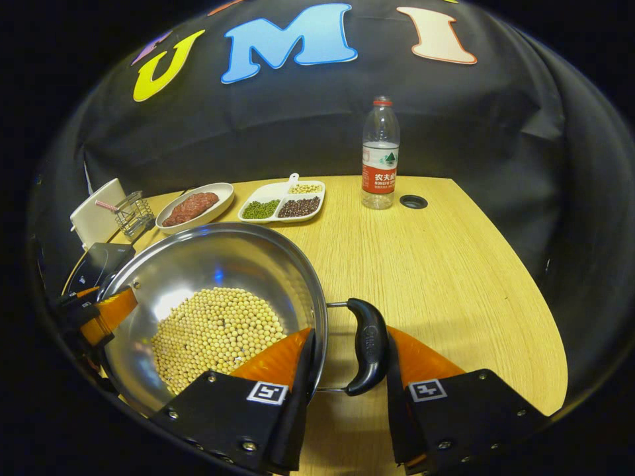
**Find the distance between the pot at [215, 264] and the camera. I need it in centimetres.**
The pot at [215, 264] has a depth from the camera of 24.3 centimetres.

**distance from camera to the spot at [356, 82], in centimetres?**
The range from the camera to the spot at [356, 82] is 35.3 centimetres.

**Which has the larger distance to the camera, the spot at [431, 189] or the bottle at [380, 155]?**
Of the spot at [431, 189] and the bottle at [380, 155], the camera is farther from the spot at [431, 189].

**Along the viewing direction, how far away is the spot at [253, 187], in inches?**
The spot at [253, 187] is at a depth of 20.9 inches.

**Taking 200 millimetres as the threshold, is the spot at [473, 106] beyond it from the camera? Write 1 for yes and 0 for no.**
1

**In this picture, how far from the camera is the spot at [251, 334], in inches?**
Measured from the camera, the spot at [251, 334] is 7.2 inches away.

